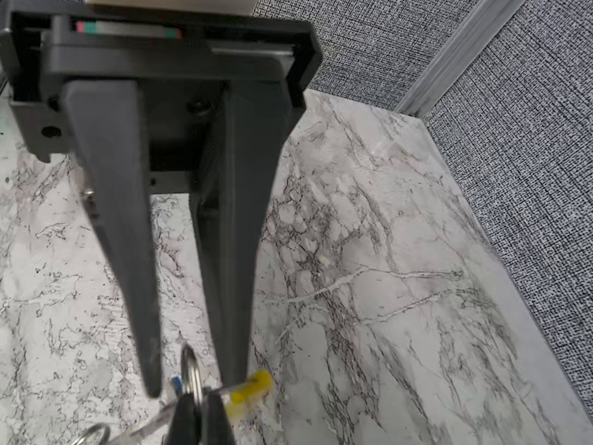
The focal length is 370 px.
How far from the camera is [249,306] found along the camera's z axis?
104mm

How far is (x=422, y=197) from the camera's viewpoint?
635 mm

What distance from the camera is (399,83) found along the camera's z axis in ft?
2.670

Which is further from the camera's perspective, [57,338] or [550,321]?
[550,321]

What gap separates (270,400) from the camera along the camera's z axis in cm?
33.4

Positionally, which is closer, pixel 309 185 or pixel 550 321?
pixel 309 185

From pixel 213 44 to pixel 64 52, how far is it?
4.6 centimetres

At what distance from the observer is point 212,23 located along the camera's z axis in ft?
0.360

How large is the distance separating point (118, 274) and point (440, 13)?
779 mm

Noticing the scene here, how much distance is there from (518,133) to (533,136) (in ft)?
0.071

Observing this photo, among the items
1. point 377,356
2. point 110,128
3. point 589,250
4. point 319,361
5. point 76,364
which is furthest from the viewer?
point 589,250

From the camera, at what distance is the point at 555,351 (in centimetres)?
58.7

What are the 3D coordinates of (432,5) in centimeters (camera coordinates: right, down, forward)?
(22.3, -35.4, 70.3)

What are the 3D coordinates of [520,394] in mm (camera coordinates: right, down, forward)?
(231, 175, 484)

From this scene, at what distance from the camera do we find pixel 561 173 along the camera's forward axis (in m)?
0.620

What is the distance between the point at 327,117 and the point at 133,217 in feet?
1.957

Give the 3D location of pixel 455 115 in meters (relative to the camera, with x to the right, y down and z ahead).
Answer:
(0.280, -0.188, 0.774)

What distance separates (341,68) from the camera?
75.5 centimetres

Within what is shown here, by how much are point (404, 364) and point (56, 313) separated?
34.9cm

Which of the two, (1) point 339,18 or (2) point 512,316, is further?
(1) point 339,18

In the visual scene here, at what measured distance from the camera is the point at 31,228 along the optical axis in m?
0.301

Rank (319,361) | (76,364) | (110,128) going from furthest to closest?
1. (319,361)
2. (76,364)
3. (110,128)

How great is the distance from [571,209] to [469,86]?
0.269 meters
